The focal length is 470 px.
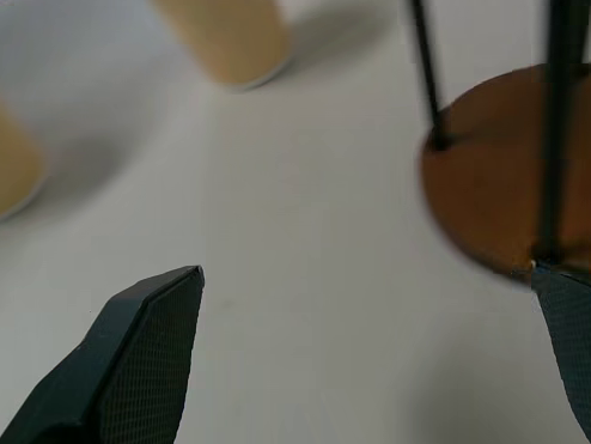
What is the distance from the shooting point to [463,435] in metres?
0.113

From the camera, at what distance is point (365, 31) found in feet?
0.883

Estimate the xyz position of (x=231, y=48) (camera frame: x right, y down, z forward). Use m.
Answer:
(-0.035, -0.095, 0.258)

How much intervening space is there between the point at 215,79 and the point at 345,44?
7.9 cm

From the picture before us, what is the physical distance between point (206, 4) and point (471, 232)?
0.171 metres

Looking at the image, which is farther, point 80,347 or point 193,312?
point 193,312

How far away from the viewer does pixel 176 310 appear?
0.283 ft

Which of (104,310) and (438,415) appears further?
(438,415)

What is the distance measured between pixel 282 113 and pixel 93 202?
4.58 inches

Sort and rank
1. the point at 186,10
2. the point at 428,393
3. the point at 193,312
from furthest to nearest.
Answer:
1. the point at 186,10
2. the point at 428,393
3. the point at 193,312

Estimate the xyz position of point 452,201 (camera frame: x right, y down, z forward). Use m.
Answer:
(0.059, -0.008, 0.176)

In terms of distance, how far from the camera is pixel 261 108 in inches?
10.34

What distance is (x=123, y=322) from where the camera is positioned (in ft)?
0.235

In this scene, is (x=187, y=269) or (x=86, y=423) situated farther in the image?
(x=187, y=269)

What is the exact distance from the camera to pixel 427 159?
0.628 ft

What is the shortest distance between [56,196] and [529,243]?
25.5cm

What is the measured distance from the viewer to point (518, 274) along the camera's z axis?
5.92 inches

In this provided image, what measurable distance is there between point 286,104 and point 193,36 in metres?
0.061

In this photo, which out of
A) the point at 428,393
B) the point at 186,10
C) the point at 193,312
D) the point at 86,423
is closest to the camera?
the point at 86,423

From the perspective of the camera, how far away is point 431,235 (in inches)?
7.01

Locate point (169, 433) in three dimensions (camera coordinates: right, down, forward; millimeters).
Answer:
(-21, 35, 79)

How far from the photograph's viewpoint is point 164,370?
0.257ft
